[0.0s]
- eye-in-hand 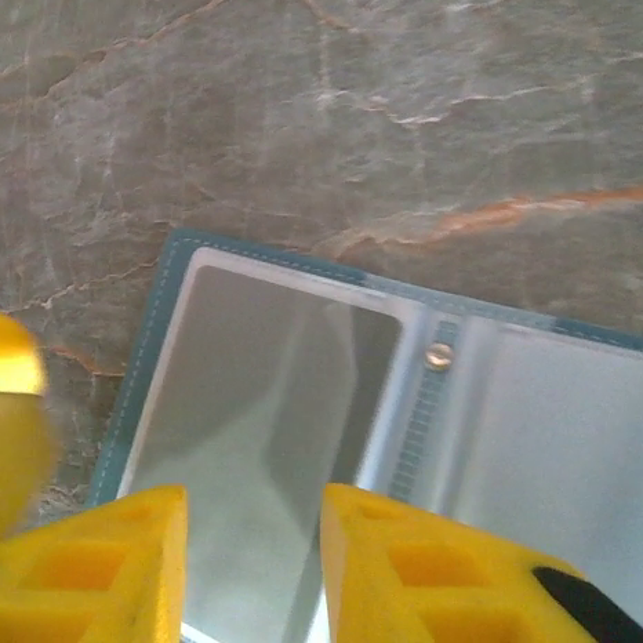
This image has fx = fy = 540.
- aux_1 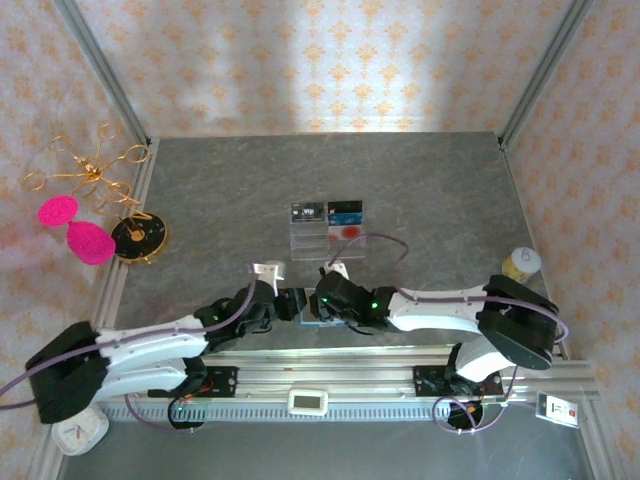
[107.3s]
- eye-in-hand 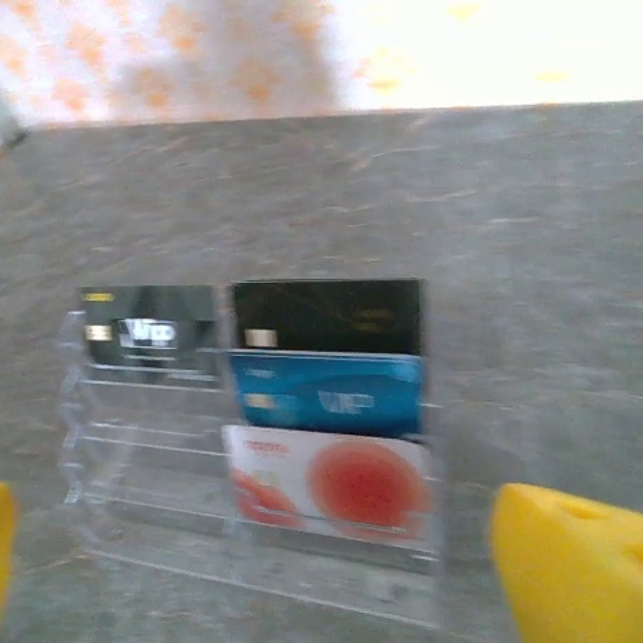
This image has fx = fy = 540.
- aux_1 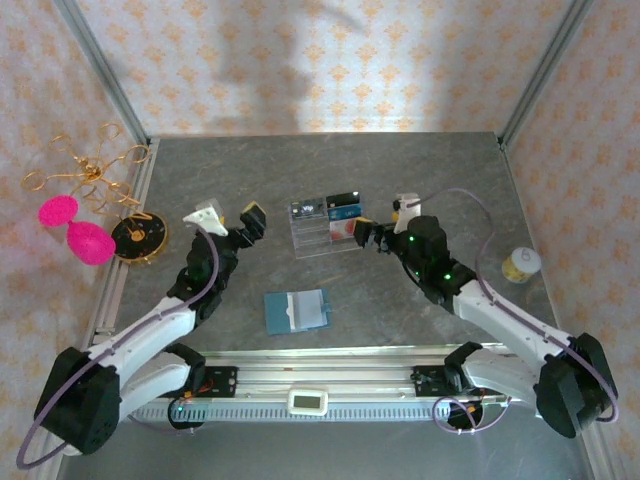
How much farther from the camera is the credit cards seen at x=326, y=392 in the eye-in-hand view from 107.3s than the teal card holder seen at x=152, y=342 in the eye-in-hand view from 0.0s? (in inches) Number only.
3.2
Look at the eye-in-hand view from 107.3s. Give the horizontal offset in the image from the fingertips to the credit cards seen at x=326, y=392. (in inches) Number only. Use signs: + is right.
1.3
